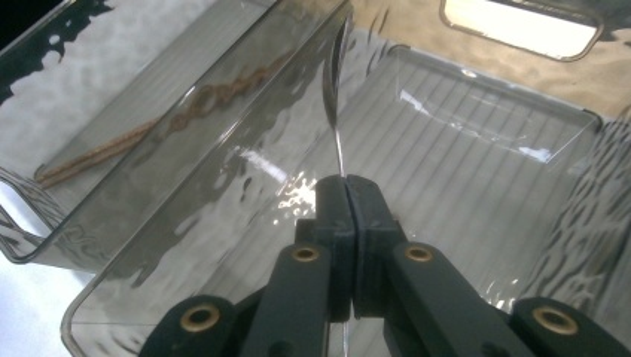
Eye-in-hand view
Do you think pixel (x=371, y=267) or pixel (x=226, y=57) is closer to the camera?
pixel (x=371, y=267)
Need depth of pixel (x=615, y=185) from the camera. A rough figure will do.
around 18 centimeters
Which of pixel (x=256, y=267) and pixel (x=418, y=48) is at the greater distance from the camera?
pixel (x=418, y=48)
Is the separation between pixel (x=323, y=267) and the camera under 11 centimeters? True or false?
true
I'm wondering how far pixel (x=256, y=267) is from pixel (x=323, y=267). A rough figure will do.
around 14 centimeters
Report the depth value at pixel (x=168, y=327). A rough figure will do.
around 5 centimeters
